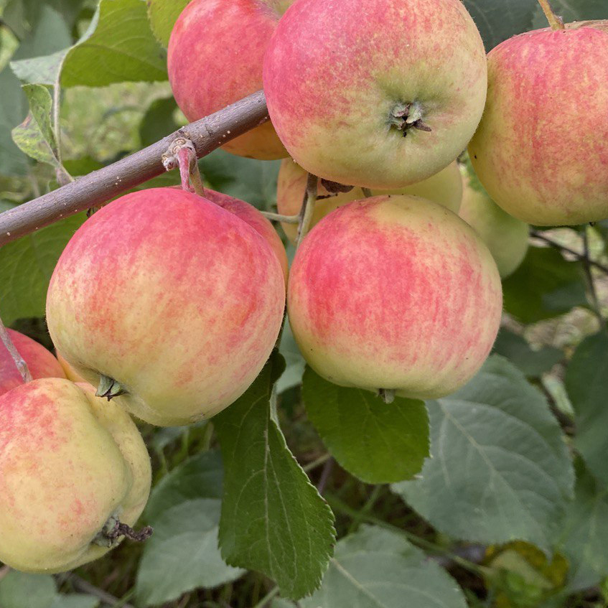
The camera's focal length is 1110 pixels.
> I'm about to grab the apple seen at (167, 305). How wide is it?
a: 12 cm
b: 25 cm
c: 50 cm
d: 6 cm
d
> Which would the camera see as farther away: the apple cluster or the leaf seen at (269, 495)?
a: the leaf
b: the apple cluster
a
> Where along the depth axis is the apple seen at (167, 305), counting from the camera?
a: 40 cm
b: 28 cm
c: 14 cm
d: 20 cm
b
